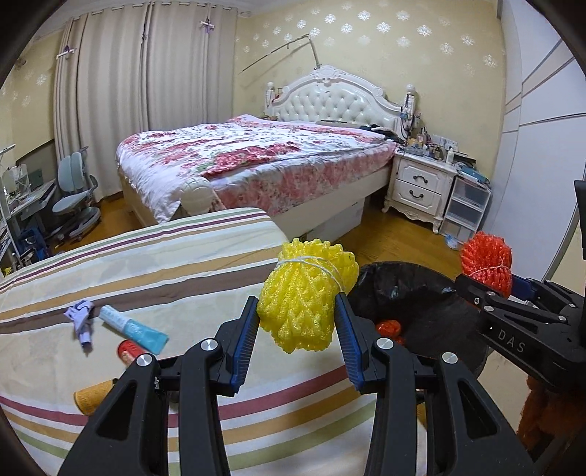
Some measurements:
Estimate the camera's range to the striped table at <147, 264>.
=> 26 cm
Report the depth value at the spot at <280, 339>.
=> 10 cm
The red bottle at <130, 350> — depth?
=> 13 cm
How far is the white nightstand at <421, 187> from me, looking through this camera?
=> 153 cm
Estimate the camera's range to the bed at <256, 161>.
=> 72 cm
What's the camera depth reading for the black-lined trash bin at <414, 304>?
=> 38 cm
